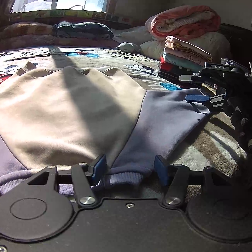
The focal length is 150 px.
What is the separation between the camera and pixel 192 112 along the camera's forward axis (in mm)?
287

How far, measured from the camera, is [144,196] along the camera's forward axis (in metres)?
0.13

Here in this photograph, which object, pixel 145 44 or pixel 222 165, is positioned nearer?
pixel 222 165

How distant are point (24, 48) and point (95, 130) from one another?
4.006ft

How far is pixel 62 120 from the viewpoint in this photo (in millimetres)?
187

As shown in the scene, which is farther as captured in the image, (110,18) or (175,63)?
(110,18)

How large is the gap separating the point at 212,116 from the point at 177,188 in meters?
0.32

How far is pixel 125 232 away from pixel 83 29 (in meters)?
1.44

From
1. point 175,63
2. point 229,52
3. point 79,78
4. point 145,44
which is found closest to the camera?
point 79,78

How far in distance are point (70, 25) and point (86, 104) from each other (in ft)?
4.11

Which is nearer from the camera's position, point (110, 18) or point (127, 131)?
point (127, 131)

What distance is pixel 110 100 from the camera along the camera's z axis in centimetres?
26.2

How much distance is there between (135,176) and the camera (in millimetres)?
142

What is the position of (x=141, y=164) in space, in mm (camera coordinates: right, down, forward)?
(17, 43, 157)

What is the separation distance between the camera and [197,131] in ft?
0.81

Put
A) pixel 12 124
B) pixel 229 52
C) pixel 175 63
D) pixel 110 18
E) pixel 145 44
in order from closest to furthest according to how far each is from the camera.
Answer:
pixel 12 124, pixel 175 63, pixel 229 52, pixel 145 44, pixel 110 18

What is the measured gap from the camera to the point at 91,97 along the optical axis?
10.09 inches

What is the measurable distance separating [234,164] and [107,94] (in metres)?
0.27

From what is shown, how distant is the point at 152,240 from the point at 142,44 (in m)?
1.30

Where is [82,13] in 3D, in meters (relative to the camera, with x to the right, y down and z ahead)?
(-0.517, -1.299, 1.248)

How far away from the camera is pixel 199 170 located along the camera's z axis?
172mm

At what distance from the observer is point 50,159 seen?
131 mm

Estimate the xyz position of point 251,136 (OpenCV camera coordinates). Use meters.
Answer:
(0.191, 0.016, 0.158)
